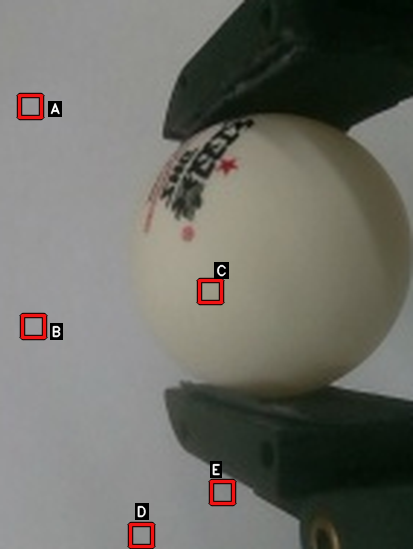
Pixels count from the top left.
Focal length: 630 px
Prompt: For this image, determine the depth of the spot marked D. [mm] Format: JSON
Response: {"value_mm": 205}

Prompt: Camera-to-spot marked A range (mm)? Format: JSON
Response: {"value_mm": 300}

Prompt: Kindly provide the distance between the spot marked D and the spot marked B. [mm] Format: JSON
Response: {"value_mm": 100}

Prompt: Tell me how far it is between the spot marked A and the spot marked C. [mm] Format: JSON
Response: {"value_mm": 259}

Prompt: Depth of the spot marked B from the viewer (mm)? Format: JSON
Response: {"value_mm": 261}

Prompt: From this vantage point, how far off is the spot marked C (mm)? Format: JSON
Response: {"value_mm": 69}

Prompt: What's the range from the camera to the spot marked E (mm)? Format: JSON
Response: {"value_mm": 193}

